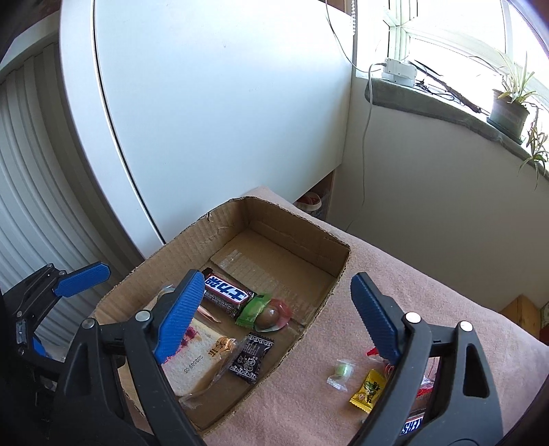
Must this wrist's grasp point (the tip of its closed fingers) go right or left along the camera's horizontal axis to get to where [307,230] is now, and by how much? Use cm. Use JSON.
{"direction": "right", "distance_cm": 3.7}

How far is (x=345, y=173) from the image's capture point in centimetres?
71.1

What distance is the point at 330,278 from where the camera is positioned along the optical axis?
25.0 centimetres

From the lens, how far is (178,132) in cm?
23.9

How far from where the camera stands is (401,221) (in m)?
0.63

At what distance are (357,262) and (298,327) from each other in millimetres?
122

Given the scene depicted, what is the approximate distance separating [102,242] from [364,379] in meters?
0.48

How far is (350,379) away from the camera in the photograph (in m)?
0.16

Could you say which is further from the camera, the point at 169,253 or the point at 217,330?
the point at 169,253

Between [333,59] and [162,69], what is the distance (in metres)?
0.42

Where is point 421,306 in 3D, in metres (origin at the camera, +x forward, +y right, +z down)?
(0.208, 0.189, 0.116)

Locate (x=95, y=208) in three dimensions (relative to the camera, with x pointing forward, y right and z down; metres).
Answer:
(0.281, -0.326, -0.015)

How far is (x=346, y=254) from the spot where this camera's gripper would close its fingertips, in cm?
11.4

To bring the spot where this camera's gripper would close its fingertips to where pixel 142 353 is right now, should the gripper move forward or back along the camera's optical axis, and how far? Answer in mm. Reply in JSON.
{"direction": "back", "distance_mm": 80}

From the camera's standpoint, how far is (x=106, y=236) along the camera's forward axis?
319mm

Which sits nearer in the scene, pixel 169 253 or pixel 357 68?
pixel 169 253

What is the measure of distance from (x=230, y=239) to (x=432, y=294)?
11.80 inches

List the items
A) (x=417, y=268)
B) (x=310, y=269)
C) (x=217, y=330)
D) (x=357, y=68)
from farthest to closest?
(x=417, y=268) → (x=357, y=68) → (x=310, y=269) → (x=217, y=330)

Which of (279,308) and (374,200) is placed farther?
(374,200)

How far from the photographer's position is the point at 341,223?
83.5 cm

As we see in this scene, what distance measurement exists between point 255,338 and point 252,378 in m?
0.04

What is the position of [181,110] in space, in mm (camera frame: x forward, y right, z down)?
(226, -119, -136)

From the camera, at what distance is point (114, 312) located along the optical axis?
0.17 meters

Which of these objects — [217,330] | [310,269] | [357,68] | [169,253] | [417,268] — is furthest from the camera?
[417,268]

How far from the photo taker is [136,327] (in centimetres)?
6.1

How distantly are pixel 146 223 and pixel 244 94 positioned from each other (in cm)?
23.9

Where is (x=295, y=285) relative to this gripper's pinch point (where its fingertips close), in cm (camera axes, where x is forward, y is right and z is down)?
(11.6, 2.3, 4.5)
